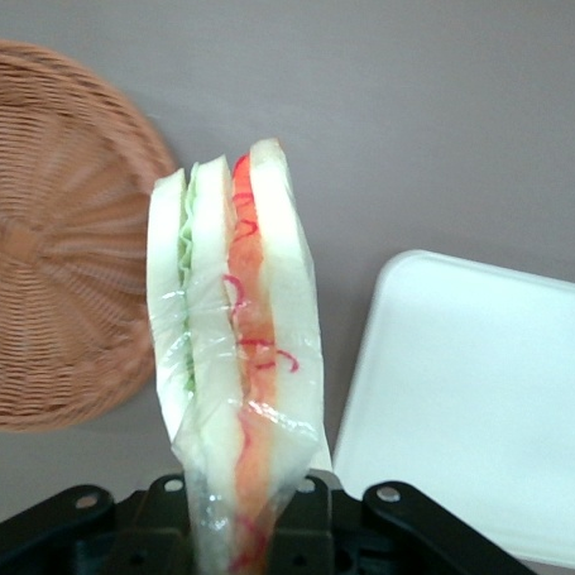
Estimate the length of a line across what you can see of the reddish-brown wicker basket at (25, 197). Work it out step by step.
True size ~ 28.7 cm
Edge pixels: (25, 44), (25, 430)
Size in the image = 430 - 44 = 386 px
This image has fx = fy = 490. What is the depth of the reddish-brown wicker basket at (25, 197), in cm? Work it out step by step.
Depth = focal length * true size / size in the image = 490 * 28.7 / 386 = 36.4 cm
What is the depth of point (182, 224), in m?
0.151
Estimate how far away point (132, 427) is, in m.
0.448
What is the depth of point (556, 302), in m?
0.432
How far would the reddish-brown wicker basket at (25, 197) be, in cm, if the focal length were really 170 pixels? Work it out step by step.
Depth = focal length * true size / size in the image = 170 * 28.7 / 386 = 12.6 cm
